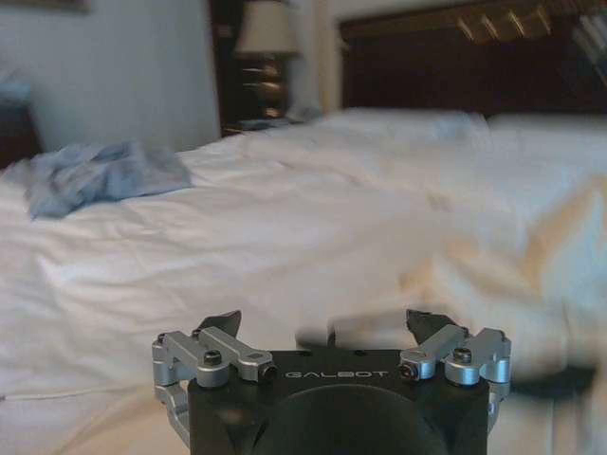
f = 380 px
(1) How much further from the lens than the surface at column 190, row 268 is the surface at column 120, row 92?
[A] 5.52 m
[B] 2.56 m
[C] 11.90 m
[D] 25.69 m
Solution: [B]
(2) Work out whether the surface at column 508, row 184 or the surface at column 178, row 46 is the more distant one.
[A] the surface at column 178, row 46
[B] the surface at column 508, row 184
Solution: [A]
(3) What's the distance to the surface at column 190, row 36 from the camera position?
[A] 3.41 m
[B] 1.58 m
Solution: [A]
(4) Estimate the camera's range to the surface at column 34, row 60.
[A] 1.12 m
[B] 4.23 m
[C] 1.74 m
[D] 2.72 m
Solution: [D]
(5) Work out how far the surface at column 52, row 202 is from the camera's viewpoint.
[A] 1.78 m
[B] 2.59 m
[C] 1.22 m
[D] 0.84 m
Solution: [D]
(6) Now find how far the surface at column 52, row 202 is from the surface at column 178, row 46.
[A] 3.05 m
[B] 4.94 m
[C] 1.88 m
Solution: [A]
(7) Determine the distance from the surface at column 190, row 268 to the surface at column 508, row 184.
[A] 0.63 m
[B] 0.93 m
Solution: [A]
